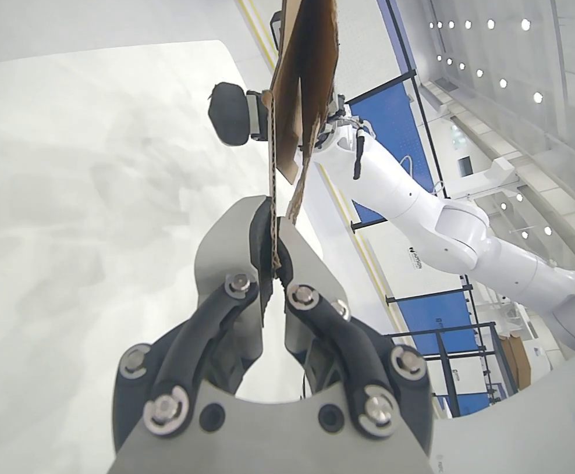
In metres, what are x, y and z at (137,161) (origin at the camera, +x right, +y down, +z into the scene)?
(-0.169, -0.084, 0.299)

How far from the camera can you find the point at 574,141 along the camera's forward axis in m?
4.119

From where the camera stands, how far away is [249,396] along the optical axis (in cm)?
38.4

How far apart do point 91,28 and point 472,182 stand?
6261 mm

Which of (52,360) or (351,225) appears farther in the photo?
(351,225)

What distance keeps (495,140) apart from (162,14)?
20.818 ft

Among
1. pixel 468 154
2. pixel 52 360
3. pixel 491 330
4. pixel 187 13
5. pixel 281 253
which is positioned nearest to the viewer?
pixel 281 253

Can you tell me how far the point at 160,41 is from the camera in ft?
4.213

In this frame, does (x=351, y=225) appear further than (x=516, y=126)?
No

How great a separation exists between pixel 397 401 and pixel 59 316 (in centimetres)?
24.1

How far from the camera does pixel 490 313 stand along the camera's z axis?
411.2 centimetres

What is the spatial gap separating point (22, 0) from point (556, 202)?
6538 millimetres

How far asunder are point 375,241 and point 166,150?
371.2 centimetres

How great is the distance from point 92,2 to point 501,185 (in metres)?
6.493

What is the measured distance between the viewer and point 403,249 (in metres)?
3.720

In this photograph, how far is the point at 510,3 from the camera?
13.640 feet

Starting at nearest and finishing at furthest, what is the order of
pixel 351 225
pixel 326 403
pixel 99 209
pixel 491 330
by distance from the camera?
1. pixel 326 403
2. pixel 99 209
3. pixel 491 330
4. pixel 351 225

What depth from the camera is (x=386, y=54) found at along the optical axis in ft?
7.918

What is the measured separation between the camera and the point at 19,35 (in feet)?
2.338

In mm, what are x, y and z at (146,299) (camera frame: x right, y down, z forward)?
(-141, 62, 274)

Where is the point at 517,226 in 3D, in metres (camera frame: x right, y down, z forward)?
(4.313, -0.192, 5.201)

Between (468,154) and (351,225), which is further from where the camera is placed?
(468,154)

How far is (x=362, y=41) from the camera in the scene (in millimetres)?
2394
